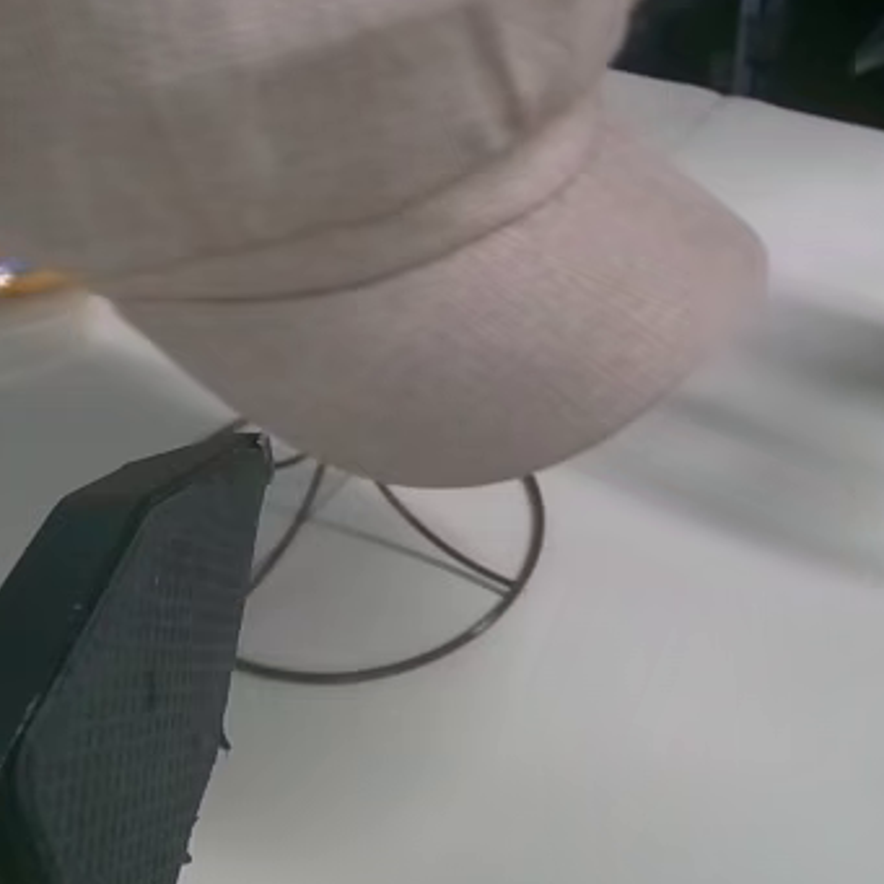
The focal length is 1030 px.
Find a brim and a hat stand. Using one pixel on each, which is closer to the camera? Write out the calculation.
Brim: at (467, 369), depth ≈ 20.0 cm
Hat stand: at (509, 587), depth ≈ 36.0 cm
Depths: 20.0 < 36.0
Answer: brim
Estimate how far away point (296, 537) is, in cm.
37.0
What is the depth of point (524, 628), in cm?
34.7
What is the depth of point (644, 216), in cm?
21.7
